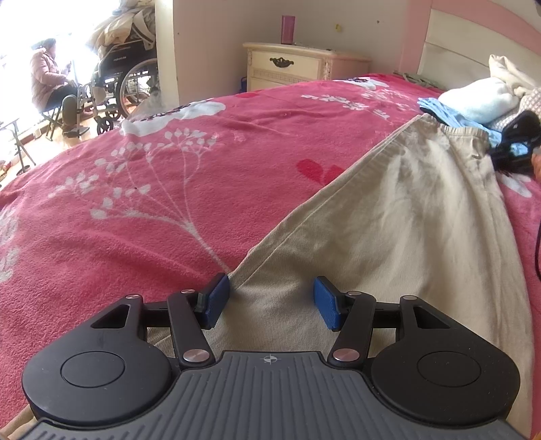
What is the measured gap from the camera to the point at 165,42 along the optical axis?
1.02m

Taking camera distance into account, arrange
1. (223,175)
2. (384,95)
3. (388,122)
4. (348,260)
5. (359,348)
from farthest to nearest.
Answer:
(384,95), (388,122), (223,175), (348,260), (359,348)

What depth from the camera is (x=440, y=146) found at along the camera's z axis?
1.081 feet

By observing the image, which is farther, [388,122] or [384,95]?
[384,95]

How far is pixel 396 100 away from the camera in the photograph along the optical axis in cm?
53.4

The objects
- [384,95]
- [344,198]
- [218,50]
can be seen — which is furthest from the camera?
[218,50]

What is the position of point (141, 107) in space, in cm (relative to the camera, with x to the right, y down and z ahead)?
(-82.0, -71.3, 131.8)

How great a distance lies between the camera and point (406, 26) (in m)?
0.77

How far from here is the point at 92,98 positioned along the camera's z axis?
4.029 feet

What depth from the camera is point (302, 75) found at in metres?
0.99

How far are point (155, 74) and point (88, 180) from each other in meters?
1.50

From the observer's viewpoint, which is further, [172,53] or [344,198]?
[172,53]

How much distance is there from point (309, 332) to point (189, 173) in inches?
7.27

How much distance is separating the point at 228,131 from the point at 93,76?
5.288 ft

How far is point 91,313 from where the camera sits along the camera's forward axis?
12.1 centimetres

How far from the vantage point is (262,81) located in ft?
3.83

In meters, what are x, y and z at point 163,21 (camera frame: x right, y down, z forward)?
(-0.580, -1.065, 0.941)

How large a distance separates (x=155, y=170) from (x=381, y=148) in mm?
268

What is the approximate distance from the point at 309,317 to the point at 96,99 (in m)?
1.85

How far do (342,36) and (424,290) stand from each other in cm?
146.4

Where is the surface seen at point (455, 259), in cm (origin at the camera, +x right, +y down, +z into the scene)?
(15.3, 3.2, 16.8)

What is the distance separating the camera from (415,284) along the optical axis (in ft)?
0.48

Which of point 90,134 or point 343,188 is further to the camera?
point 90,134
